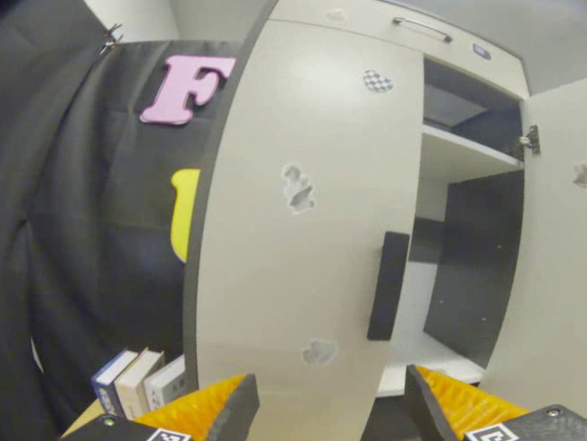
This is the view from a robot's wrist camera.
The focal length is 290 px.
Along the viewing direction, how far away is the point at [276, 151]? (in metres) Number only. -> 0.281
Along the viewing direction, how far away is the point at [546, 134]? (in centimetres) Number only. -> 31.2
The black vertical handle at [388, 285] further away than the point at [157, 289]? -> No
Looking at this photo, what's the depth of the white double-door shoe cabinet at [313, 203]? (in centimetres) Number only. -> 28.7
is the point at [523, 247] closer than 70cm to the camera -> Yes
